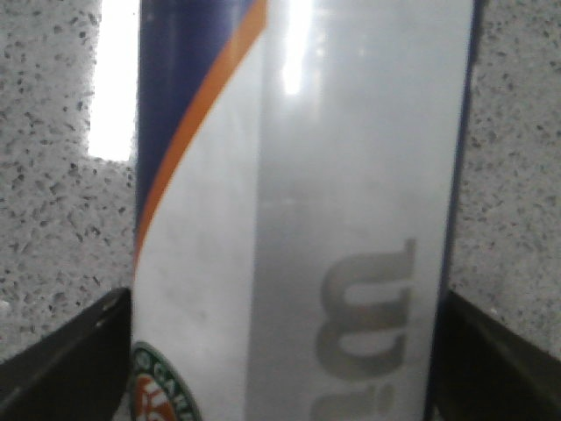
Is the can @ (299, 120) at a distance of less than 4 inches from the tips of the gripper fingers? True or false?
true
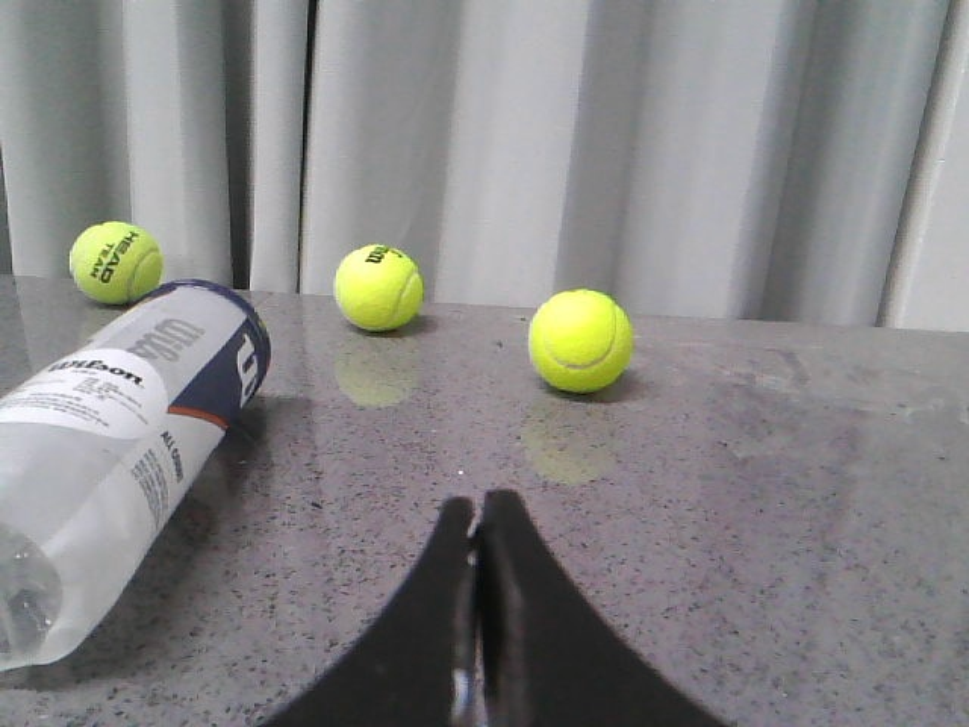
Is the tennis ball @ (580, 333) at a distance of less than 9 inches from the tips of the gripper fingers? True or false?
false
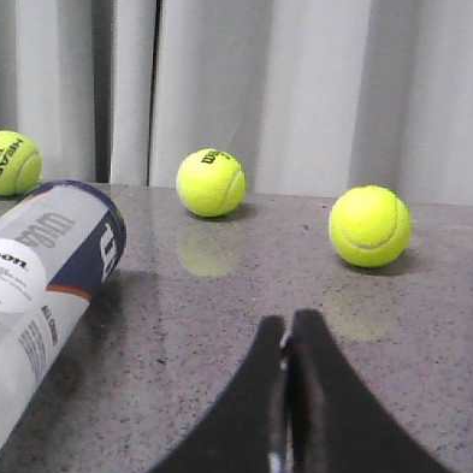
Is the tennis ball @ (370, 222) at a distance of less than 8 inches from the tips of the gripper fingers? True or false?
false
